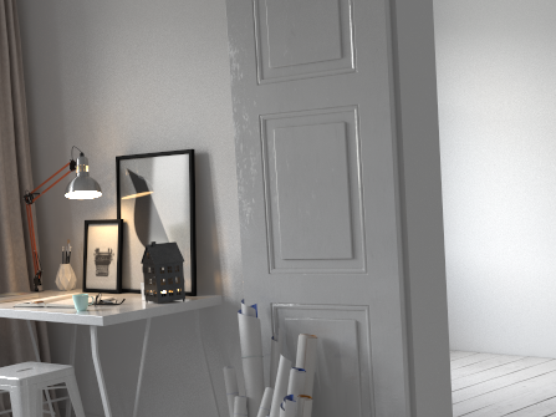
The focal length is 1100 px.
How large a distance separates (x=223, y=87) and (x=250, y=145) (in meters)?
0.39

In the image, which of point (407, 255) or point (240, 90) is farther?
point (240, 90)

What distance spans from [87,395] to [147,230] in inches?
39.6

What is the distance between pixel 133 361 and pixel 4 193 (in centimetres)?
102

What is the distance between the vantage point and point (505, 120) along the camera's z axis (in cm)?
715

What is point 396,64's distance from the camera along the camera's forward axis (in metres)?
3.98

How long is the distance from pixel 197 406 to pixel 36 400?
27.6 inches

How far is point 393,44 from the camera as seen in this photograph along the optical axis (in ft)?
13.1

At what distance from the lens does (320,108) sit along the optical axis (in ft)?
13.4

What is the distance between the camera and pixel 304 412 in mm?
3952

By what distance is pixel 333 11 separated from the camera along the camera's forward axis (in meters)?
4.03

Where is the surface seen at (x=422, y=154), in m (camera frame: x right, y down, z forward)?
(0.51, -0.19, 4.07)

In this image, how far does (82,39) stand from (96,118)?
1.24 ft

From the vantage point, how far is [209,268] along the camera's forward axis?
183 inches

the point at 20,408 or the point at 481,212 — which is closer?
the point at 20,408

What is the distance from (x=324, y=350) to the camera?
13.6 feet

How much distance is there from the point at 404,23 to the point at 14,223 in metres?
2.26

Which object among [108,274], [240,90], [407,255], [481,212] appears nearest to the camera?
[407,255]

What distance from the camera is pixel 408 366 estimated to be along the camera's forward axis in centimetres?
402

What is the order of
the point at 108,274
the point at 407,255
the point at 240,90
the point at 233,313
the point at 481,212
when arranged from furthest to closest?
1. the point at 481,212
2. the point at 108,274
3. the point at 233,313
4. the point at 240,90
5. the point at 407,255

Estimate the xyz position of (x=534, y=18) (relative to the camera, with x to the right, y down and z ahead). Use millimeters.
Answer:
(1528, -1141, 6986)

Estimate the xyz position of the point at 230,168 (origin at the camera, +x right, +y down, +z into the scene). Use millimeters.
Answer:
(-195, -162, 4540)

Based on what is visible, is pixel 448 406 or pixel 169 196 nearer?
pixel 448 406
